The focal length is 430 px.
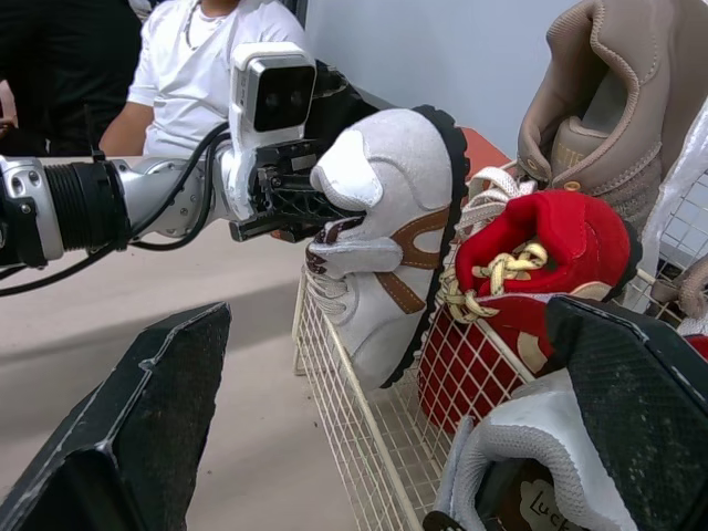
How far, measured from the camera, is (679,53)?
20.9cm

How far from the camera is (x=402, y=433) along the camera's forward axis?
0.304 metres

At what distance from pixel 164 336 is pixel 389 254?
0.134m

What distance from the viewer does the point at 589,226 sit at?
0.634 feet

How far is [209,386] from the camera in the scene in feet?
0.285

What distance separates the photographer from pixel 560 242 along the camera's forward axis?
0.192 meters

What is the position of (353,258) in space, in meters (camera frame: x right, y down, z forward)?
(0.001, -0.004, 0.196)

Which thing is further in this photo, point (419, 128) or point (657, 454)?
point (419, 128)

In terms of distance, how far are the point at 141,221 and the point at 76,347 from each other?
136 mm

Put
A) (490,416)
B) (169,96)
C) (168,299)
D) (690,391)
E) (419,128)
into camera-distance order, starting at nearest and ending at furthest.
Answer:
(690,391) < (490,416) < (419,128) < (168,299) < (169,96)

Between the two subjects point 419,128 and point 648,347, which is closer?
point 648,347

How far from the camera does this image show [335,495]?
10.69 inches

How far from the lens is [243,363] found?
346 mm

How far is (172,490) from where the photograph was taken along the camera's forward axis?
69 mm

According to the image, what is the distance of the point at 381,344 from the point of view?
226 mm

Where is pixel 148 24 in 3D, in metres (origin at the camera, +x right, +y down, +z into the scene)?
(-0.432, -0.518, 0.906)

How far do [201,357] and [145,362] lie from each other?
0.017 metres

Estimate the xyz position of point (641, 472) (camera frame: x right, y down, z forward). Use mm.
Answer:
(48, 34, 71)

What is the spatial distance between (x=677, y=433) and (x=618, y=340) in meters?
0.018

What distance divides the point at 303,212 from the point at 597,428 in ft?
0.594

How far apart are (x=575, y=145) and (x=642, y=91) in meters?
0.040

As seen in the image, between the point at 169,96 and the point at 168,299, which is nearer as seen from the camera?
the point at 168,299

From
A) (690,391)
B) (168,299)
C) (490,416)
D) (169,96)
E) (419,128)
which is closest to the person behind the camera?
(690,391)
